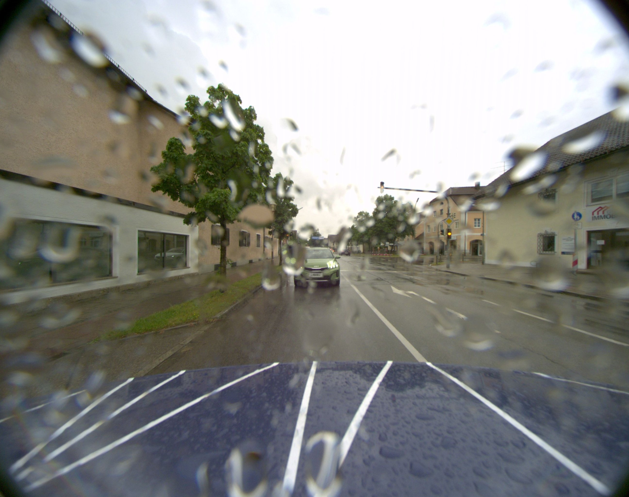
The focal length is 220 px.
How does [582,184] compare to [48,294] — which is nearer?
[48,294]

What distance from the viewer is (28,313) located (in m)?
4.90

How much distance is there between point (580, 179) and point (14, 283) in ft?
83.6

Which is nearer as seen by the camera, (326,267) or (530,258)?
(326,267)

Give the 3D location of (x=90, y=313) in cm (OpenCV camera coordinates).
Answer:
(-560, 155, 548)

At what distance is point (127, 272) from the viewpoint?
7378 millimetres

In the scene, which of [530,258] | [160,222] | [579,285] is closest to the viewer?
[160,222]

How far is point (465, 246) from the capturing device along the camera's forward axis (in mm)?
38171

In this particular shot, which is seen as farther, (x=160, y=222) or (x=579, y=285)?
(x=579, y=285)

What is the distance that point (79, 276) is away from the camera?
8557 millimetres

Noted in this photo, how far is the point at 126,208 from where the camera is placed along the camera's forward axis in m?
7.27

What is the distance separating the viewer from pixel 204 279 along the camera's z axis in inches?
419

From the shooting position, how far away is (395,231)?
48.5m

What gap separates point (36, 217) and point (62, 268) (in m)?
4.45

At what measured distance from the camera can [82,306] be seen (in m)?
5.90

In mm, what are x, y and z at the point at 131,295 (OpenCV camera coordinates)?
(-6069, 1460, 7285)

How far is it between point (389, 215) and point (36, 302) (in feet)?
155

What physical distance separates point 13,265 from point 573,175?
25591 mm

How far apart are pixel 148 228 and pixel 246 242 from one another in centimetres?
1019

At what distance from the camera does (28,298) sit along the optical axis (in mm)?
4947

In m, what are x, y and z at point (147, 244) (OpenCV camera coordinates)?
(-8.49, -0.30, 11.14)

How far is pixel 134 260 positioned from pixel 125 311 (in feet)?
8.81

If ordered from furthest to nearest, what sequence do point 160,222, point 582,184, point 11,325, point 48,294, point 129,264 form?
point 582,184
point 160,222
point 129,264
point 48,294
point 11,325
